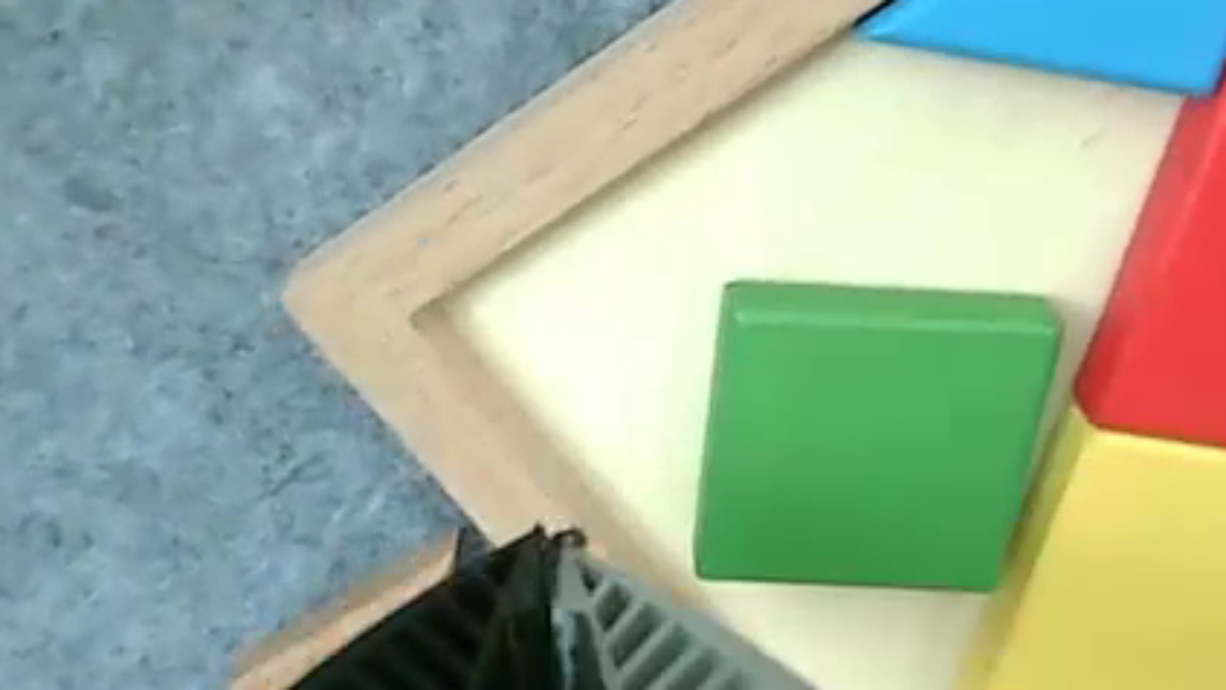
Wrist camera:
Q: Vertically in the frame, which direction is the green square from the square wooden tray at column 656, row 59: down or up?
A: down
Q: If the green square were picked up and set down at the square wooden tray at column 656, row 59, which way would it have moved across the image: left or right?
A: left
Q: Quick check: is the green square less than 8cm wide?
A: yes
